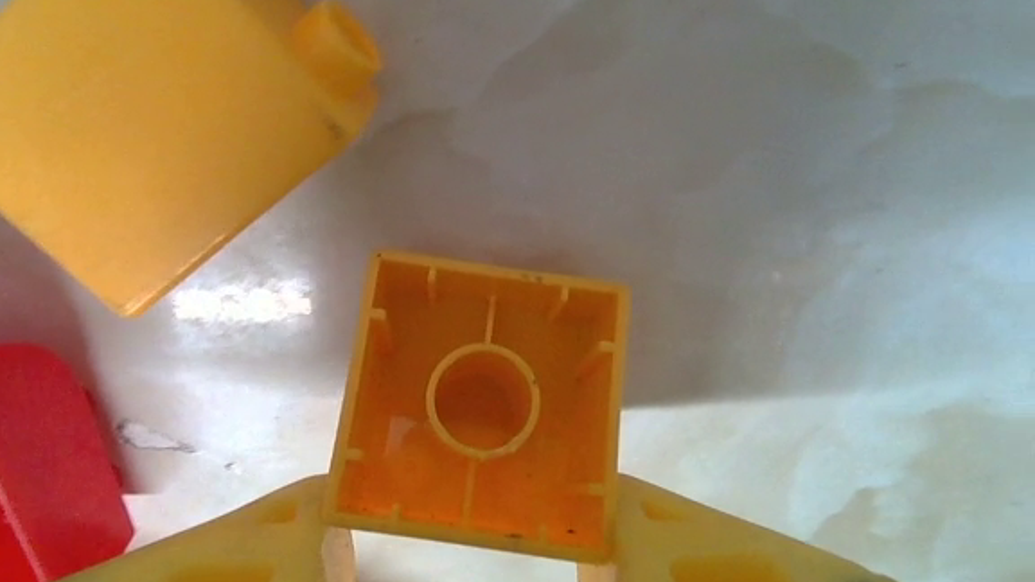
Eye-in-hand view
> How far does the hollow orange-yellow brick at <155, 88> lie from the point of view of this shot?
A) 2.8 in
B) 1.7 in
A) 2.8 in
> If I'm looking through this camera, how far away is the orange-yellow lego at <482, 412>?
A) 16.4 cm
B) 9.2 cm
B) 9.2 cm
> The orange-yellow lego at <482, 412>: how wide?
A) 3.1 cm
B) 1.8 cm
A) 3.1 cm
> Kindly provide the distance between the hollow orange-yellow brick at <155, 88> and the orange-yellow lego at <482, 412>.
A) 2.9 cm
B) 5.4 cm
B) 5.4 cm
